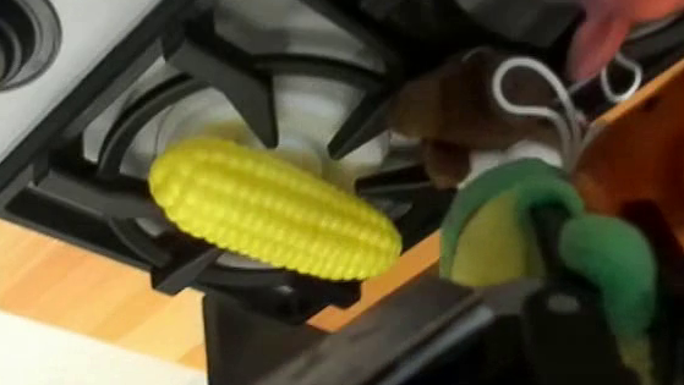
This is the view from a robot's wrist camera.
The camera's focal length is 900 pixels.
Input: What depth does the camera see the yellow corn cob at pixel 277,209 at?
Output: 290 mm
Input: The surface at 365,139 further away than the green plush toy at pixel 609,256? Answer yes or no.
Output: yes
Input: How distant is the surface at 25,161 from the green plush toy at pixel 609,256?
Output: 210 mm
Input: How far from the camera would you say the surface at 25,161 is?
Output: 292 mm
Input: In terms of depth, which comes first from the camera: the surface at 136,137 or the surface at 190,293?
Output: the surface at 136,137
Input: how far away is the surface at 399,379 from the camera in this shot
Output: 110 mm
